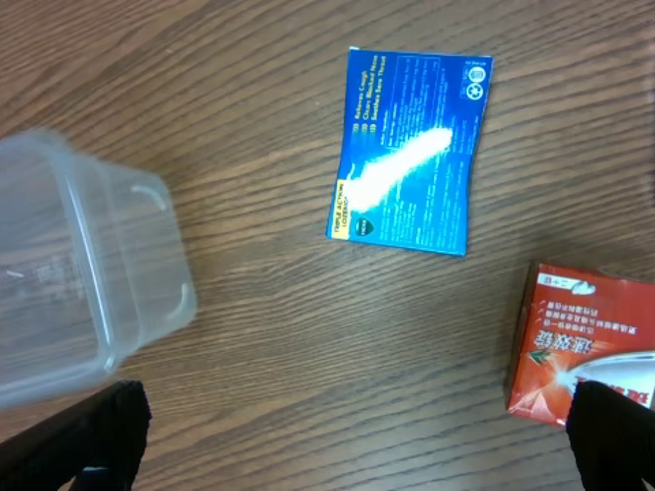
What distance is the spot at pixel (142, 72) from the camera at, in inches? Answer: Estimated at 12.8 inches.
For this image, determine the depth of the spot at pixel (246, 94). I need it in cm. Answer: The camera is 30.5 centimetres from the spot at pixel (246, 94).
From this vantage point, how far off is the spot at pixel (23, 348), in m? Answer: 0.367 metres, roughly.
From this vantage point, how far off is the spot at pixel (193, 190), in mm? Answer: Looks like 319 millimetres.
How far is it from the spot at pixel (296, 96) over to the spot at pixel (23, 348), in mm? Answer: 296 millimetres
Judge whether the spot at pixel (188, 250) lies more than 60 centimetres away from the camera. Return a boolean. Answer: False
